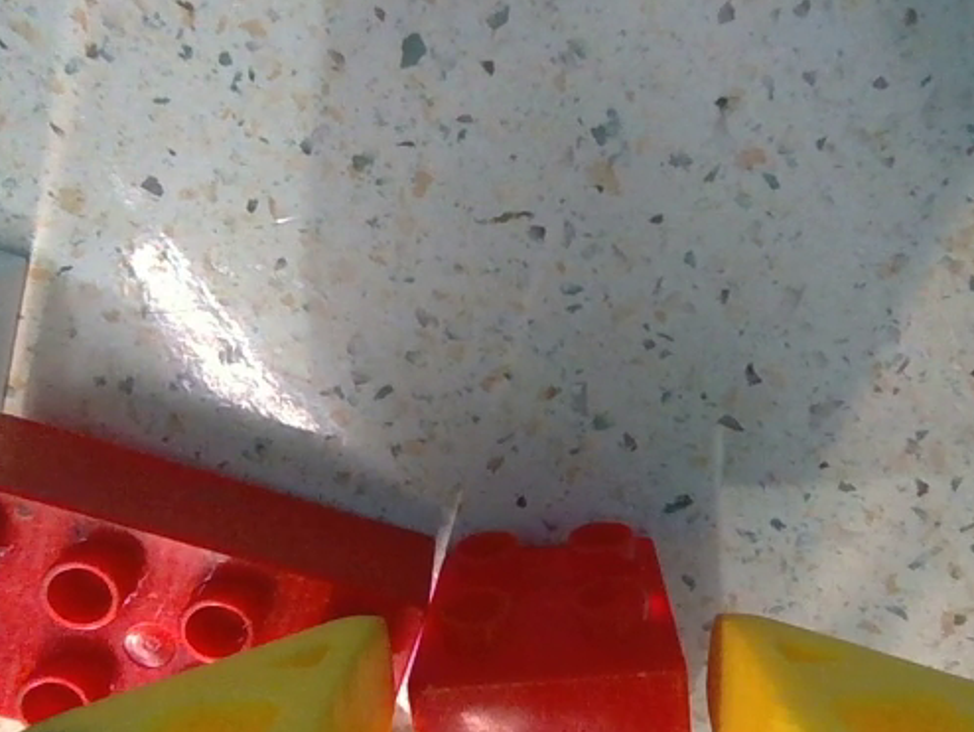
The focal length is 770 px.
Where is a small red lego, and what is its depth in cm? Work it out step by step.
Location: (545, 675)
Opposite edges: (410, 691), (685, 675)
Size in pixels = √((685 - 410)² + (691 - 675)²) = 275 px
Physical size ≈ 3.0 cm
Distance = focal length · physical size / size in pixels = 770 · 3.0 / 275 = 8.4 cm
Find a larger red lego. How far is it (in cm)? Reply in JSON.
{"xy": [83, 577], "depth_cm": 9.9}
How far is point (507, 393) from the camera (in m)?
0.110
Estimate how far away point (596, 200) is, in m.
0.104
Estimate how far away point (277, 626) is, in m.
0.100
